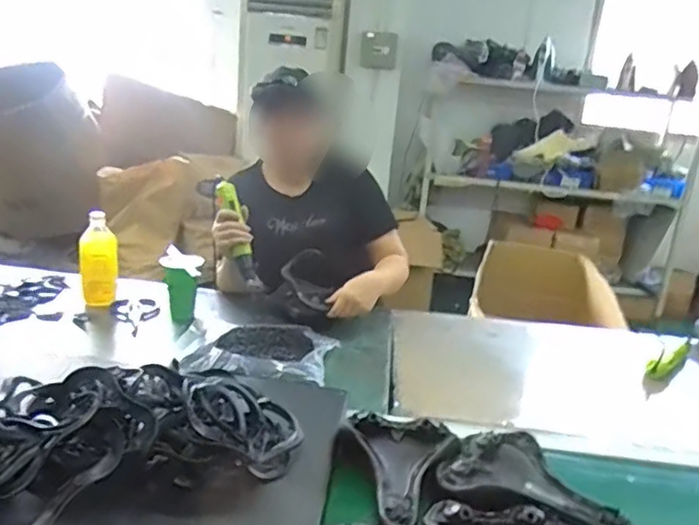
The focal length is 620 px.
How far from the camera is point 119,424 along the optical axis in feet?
2.564

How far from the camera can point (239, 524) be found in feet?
2.473

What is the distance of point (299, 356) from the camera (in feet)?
3.884

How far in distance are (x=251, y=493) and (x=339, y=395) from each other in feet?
1.007

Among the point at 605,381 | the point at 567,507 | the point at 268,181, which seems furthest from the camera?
the point at 268,181

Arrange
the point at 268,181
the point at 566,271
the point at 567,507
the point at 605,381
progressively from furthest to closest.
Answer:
the point at 566,271
the point at 268,181
the point at 605,381
the point at 567,507

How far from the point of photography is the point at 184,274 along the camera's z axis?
1301 millimetres

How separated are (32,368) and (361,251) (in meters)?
0.759

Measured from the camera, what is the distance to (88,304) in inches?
53.46

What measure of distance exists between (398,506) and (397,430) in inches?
7.10

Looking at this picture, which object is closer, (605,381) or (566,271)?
(605,381)

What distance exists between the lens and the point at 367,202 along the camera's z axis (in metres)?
1.524

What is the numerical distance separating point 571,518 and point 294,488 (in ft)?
1.192

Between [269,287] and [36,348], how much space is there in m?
0.541

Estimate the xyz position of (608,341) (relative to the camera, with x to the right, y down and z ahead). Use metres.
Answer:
(0.594, 0.181, 1.408)

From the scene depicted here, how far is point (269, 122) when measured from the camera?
4.792ft

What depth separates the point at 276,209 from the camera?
5.054 feet

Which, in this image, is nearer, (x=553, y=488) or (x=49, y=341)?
(x=553, y=488)

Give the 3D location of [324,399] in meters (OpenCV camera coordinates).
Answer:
(-0.043, 0.235, 1.056)

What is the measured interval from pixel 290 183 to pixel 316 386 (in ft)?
2.007

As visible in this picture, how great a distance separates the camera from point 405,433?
946 mm

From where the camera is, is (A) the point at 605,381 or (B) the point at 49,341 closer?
(B) the point at 49,341

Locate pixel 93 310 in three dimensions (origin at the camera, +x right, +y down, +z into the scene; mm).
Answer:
(-563, 106, 1352)
